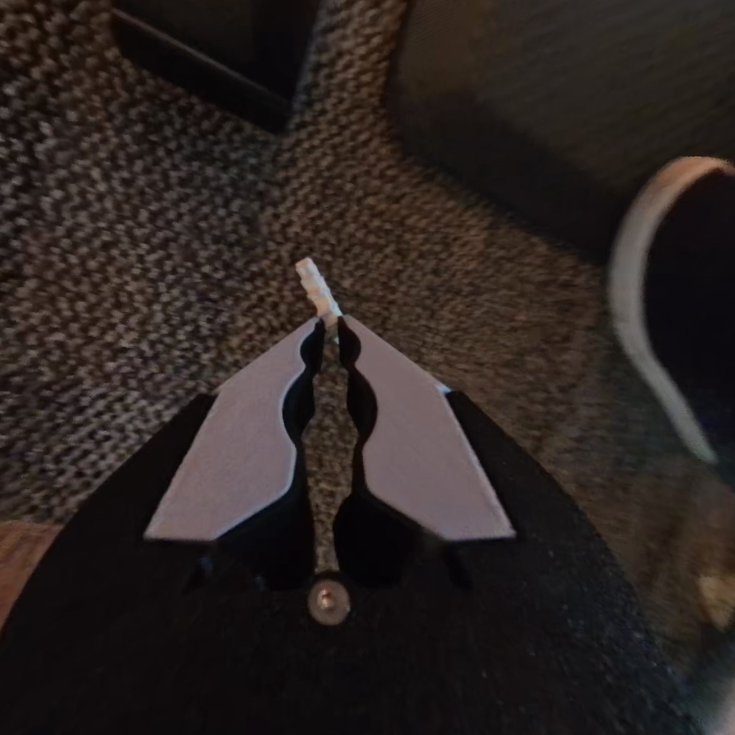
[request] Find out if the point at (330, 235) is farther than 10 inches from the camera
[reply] Nope
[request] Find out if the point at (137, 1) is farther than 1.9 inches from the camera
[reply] Yep
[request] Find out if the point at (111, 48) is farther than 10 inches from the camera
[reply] Nope
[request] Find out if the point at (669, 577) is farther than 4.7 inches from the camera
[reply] Yep
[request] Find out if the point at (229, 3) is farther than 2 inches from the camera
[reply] Yep
